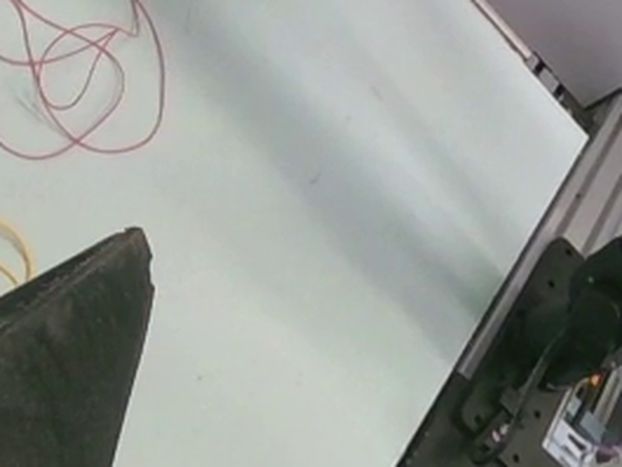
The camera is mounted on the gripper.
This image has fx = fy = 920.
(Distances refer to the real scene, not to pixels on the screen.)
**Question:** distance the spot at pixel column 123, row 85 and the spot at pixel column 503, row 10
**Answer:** 43.4 centimeters

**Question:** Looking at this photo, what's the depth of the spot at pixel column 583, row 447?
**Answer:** 69.0 centimeters

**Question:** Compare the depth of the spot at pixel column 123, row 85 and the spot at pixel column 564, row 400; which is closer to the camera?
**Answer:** the spot at pixel column 123, row 85

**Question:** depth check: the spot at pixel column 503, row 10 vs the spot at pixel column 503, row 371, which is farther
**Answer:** the spot at pixel column 503, row 10

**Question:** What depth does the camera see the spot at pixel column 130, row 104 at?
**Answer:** 59.8 centimeters

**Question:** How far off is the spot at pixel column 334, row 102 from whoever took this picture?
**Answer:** 68.7 centimeters

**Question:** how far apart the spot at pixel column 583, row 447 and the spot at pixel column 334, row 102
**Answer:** 32.1 centimeters

